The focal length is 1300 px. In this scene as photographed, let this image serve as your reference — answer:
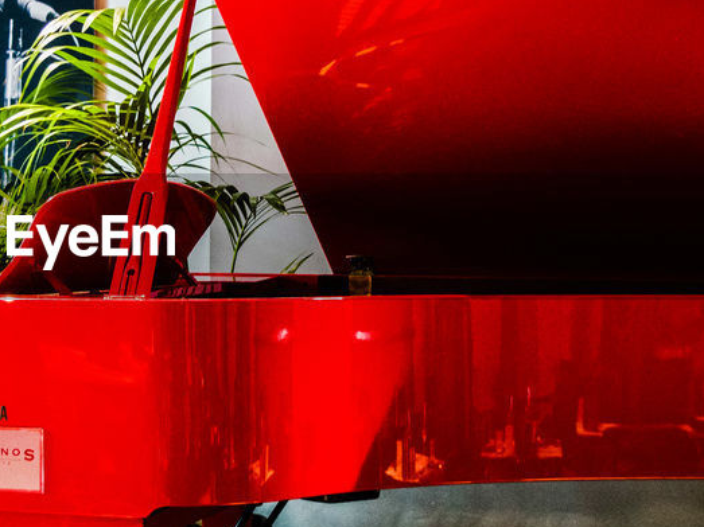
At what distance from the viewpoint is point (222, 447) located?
74.7 inches

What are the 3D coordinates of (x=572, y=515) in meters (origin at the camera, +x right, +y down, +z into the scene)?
(0.66, 0.76, 4.01)

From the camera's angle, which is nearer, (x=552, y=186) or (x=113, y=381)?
(x=113, y=381)

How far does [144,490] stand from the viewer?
186cm

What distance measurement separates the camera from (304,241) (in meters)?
4.12

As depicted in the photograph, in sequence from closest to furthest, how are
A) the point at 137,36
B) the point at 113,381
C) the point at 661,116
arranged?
the point at 113,381, the point at 661,116, the point at 137,36

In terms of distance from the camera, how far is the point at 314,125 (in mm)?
2611

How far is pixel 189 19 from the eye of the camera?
2.18 m

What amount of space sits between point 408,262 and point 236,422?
4.30ft

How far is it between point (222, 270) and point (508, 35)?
6.29 feet

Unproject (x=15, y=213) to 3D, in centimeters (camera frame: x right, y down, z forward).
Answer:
(-94, -14, 356)

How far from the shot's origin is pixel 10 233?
237cm

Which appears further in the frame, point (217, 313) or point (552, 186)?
point (552, 186)

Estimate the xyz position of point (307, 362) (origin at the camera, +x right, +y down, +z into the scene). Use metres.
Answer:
(-0.07, 0.15, 1.99)

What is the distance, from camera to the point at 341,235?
305 cm

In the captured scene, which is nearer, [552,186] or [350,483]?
[350,483]

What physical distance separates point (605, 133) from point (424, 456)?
82 centimetres

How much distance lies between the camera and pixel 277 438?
1.96m

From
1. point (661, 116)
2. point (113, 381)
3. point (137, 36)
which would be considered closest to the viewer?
point (113, 381)

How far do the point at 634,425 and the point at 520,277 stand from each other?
2.97ft

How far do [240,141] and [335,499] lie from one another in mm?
1164

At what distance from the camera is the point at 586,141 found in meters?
2.64

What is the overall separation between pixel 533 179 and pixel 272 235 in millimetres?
1521
